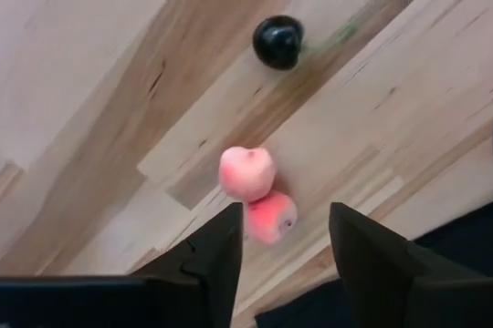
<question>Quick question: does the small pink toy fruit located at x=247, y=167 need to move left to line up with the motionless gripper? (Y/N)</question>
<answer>N</answer>
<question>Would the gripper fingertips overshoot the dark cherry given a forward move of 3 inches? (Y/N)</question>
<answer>Y</answer>
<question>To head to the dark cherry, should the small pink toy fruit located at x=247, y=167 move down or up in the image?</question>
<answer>up</answer>
